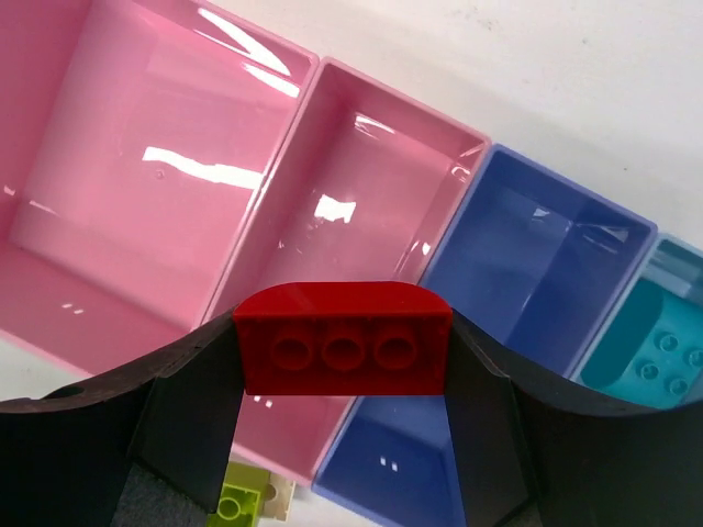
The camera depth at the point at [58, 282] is 24 centimetres.
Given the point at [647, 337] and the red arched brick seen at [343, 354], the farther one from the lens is the point at [647, 337].
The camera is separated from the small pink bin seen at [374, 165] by 24 centimetres.
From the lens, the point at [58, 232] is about 25 centimetres away.
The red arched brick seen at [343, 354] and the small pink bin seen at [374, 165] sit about 14 centimetres from each other.
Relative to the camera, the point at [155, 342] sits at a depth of 23 centimetres.
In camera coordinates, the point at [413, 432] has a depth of 26 centimetres.
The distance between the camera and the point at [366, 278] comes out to 25 centimetres.
